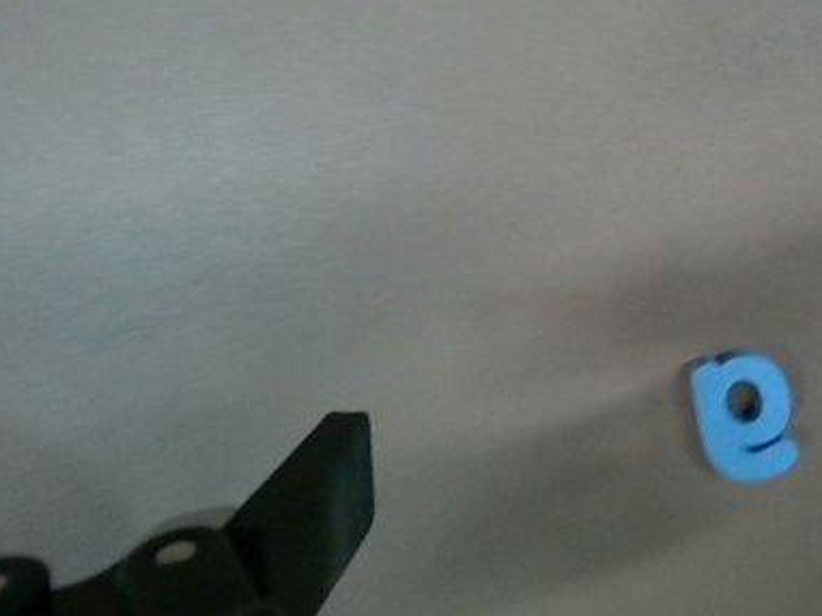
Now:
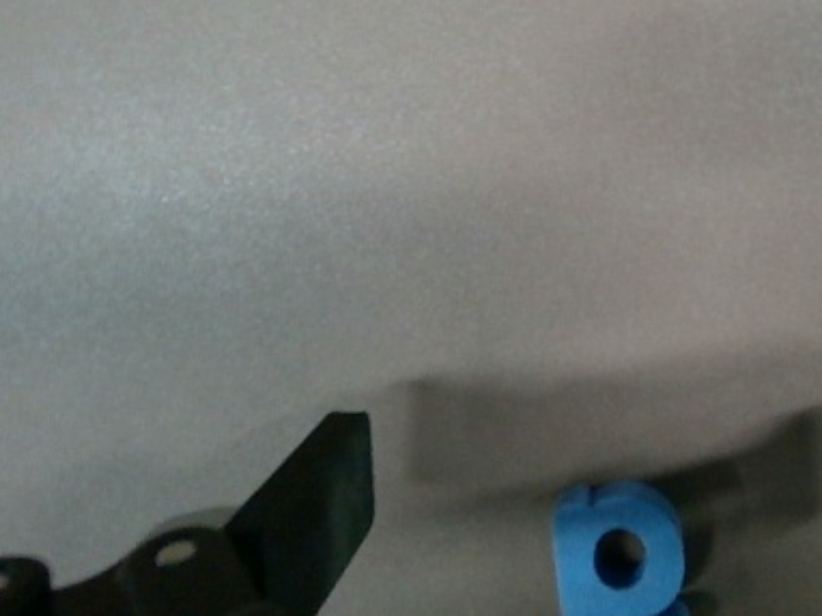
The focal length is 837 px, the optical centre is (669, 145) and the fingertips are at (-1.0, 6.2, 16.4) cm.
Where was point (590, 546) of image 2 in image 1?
[721, 395]
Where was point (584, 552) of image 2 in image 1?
[717, 400]
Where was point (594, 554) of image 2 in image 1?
[724, 400]
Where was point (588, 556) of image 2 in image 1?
[721, 402]
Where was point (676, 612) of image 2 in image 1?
[787, 437]
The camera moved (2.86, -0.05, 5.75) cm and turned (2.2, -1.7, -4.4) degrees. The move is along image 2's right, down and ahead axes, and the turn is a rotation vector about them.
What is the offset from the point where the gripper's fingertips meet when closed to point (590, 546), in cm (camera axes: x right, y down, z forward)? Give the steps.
Match in image 1: (721, 395)
Lens distortion: small
With the camera's turn undone = (721, 395) rotated by (-2.2, 1.7, 4.4) degrees = (726, 435)
Shift in x = 726 - 590 = 136 px
Pixels from centre = 726 - 669 = 57 px
Depth = (focal length * move right - pixels from centre * move ahead) / shift = (837 * 2.86 - 57 * 5.75) / 136 = (2393.82 - 327.75) / 136 = 2066.07 / 136 = 15.2 cm
Right of the camera = (x - centre x) * depth / focal length = (590 - 669) * 15.2 / 837 = -1.4 cm
Down from the camera = (y - centre y) * depth / focal length = (546 - 145) * 15.2 / 837 = 7.3 cm
Offset = (right, down, depth) - fingertips = (-1.4, 7.3, 15.2) - (-1.0, 6.2, 16.4) = (-0.4, 1.1, -1.2) cm
Between the fingers? yes
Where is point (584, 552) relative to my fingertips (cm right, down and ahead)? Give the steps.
Match in image 1: (717, 400)
Lens distortion: small
With the camera's turn undone = (717, 400) rotated by (-2.2, 1.7, 4.4) degrees = (721, 440)
Shift in x = 721 - 584 = 137 px
Pixels from centre = 721 - 669 = 52 px
Depth = (focal length * move right - pixels from centre * move ahead) / shift = (837 * 2.86 - 52 * 5.75) / 137 = (2393.82 - 299) / 137 = 2094.82 / 137 = 15.3 cm
Right of the camera = (x - centre x) * depth / focal length = (584 - 669) * 15.3 / 837 = -1.6 cm
Down from the camera = (y - centre y) * depth / focal length = (552 - 145) * 15.3 / 837 = 7.4 cm
Offset = (right, down, depth) - fingertips = (-1.6, 7.4, 15.3) - (-1.0, 6.2, 16.4) = (-0.6, 1.2, -1.1) cm
Between the fingers? maybe
